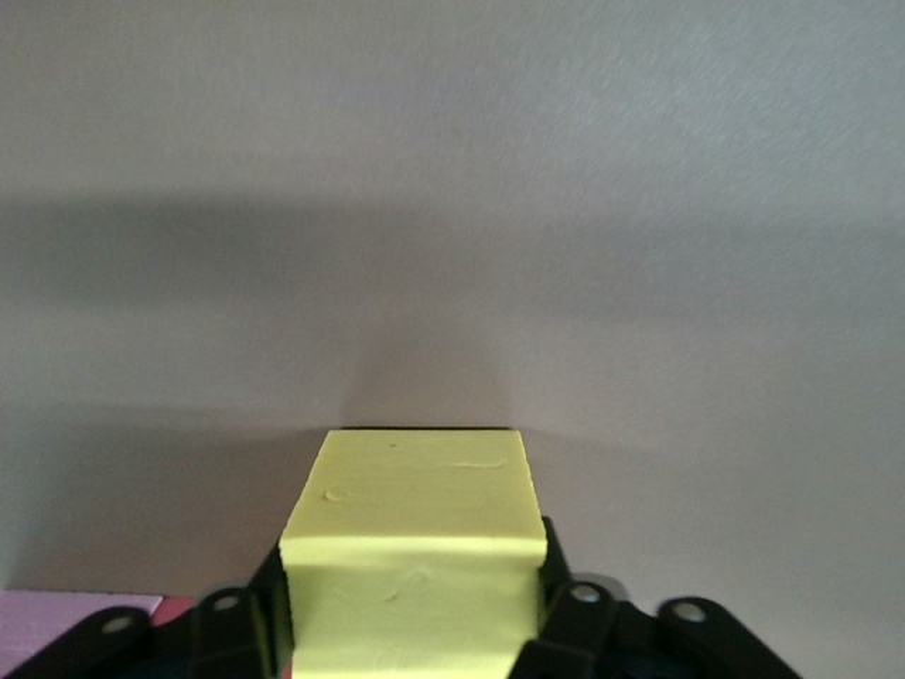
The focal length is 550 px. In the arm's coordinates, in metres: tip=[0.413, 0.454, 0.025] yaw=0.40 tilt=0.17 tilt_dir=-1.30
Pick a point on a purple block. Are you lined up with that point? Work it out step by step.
Purple block: at (36, 618)
Spot straight below the gripper: (420, 540)
Offset right in the picture ≈ -0.149 m
Offset up in the picture ≈ -0.053 m
Picture right, in the arm's axes = (cos(yaw), sin(yaw)) = (cos(0.40), sin(0.40)) = (0.921, 0.389)
Picture up, in the arm's axes = (-sin(yaw), cos(yaw)) = (-0.389, 0.921)
Move = offset right · picture right + offset up · picture up = -0.149 · (0.921, 0.389) + (-0.053) · (-0.389, 0.921) = (-0.117, -0.107) m
Goal = tip + move = (0.413, 0.454) + (-0.117, -0.107) = (0.296, 0.347) m
Distance to move = √((-0.117)² + (-0.107)²) = 0.159 m
Lined up (within 0.02 m)? 0.159 ≥ 0.02, so no
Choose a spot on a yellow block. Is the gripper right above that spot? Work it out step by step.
Yellow block: at (413, 543)
Spot straight below the gripper: (420, 540)
Offset right in the picture ≈ 0.003 m
Offset up in the picture ≈ 0.027 m
Picture right, in the arm's axes = (cos(yaw), sin(yaw)) = (cos(0.40), sin(0.40)) = (0.921, 0.389)
Picture up, in the arm's axes = (-sin(yaw), cos(yaw)) = (-0.389, 0.921)
Move = offset right · picture right + offset up · picture up = 0.003 · (0.921, 0.389) + 0.027 · (-0.389, 0.921) = (-0.008, 0.026) m
Goal = tip + move = (0.413, 0.454) + (-0.008, 0.026) = (0.405, 0.480) m
Distance to move = √((-0.008)² + 0.026²) = 0.027 m
Lined up (within 0.02 m)? 0.027 ≥ 0.02, so no
